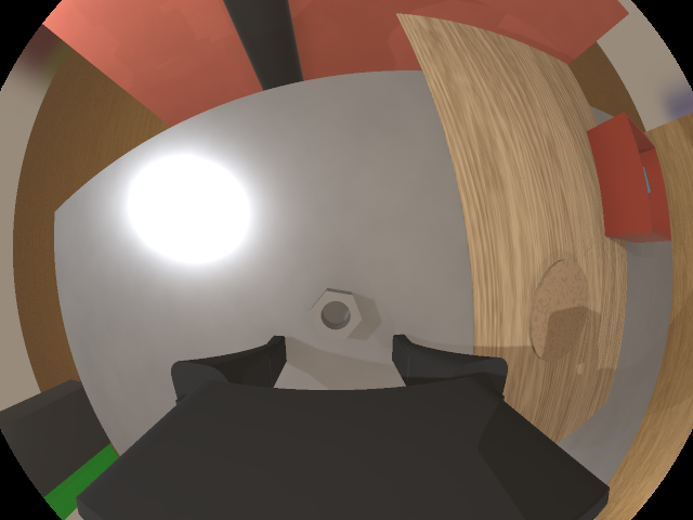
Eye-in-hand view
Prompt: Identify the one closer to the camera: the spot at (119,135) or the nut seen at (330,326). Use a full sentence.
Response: Of the spot at (119,135) and the nut seen at (330,326), the camera is closer to the nut seen at (330,326).

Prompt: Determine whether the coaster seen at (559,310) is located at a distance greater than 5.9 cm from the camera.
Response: yes

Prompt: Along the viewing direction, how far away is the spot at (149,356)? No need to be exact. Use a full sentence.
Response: The depth at the spot at (149,356) is 14 cm.

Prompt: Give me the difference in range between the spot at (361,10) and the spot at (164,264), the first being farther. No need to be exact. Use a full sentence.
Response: Depth-wise, the spot at (361,10) exceeds the spot at (164,264) by 12 cm.

